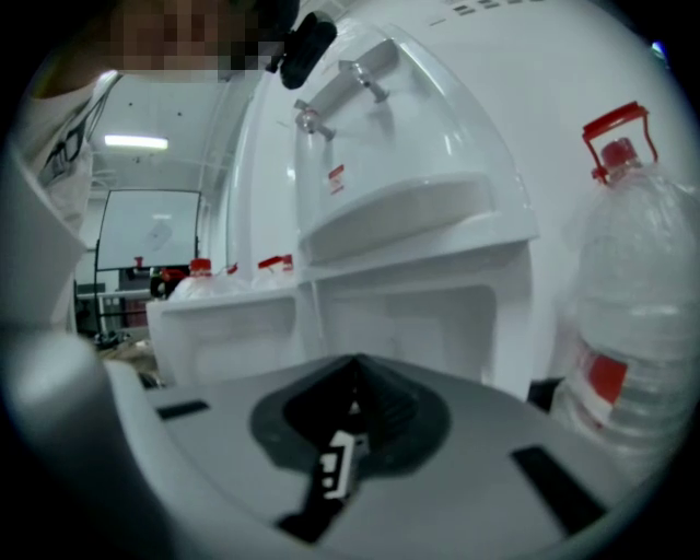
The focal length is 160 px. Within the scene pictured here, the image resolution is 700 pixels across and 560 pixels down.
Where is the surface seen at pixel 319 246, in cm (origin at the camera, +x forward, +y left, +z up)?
(18.0, 3.8, 3.5)

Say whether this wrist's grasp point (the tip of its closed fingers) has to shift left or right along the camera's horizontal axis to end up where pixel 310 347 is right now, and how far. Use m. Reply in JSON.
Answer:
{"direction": "left", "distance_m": 0.070}

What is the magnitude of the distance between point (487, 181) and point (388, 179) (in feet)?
0.356

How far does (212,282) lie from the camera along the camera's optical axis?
14.23 inches

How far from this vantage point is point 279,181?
0.702m

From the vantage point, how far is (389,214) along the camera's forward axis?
0.122m

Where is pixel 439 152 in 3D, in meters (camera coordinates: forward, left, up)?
(0.131, -0.086, 0.126)

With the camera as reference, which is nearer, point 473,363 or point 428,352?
point 473,363

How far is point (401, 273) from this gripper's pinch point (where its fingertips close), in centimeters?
11.4

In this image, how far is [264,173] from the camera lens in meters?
0.648

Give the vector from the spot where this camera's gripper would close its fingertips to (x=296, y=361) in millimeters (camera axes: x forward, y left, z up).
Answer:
(168, 97, -100)

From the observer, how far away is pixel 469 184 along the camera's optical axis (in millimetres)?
93

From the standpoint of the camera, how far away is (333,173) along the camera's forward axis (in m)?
0.232

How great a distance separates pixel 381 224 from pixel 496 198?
90 millimetres

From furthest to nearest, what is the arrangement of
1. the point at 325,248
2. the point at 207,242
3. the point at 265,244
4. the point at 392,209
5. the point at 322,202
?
1. the point at 207,242
2. the point at 265,244
3. the point at 322,202
4. the point at 325,248
5. the point at 392,209

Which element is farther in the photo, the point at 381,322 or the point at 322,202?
the point at 381,322

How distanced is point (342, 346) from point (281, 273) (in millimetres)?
304

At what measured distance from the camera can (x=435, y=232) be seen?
11.7 cm

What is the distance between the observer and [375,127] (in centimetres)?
17.7

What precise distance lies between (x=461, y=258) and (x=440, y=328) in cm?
21.8

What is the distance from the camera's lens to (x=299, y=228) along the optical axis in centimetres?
25.5

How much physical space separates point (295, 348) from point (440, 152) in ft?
1.144

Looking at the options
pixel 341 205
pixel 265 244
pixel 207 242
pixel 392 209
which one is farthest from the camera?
pixel 207 242

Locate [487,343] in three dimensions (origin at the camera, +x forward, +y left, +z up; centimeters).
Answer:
(13.2, -13.4, -6.6)

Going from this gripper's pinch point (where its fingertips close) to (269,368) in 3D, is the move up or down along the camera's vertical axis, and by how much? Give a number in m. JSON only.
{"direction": "down", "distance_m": 0.111}

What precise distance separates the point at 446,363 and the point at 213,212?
4.978m

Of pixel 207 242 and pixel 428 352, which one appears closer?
pixel 428 352
